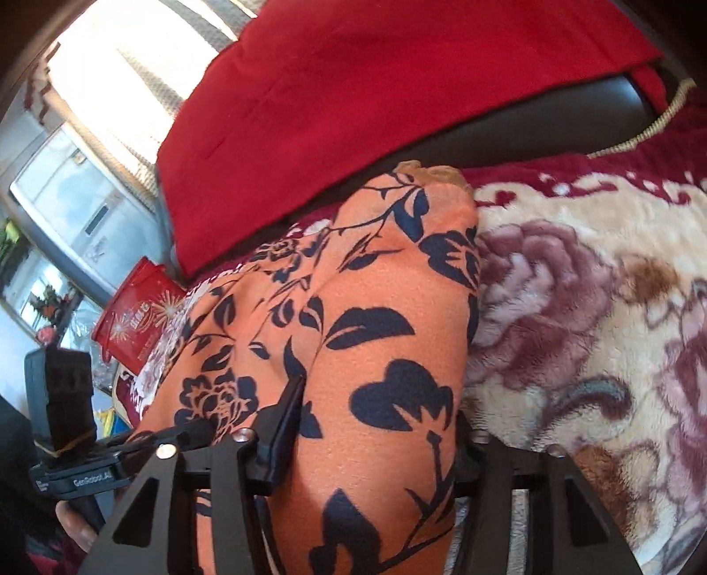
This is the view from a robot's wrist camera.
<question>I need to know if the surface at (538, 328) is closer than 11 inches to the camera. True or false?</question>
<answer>True</answer>
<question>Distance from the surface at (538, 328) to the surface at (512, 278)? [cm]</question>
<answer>3.7</answer>
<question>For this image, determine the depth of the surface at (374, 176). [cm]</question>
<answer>33.7</answer>
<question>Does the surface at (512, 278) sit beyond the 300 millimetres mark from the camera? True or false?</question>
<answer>False</answer>
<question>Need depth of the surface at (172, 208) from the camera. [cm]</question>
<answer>69.7</answer>
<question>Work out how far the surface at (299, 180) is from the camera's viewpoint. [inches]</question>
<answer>15.9</answer>
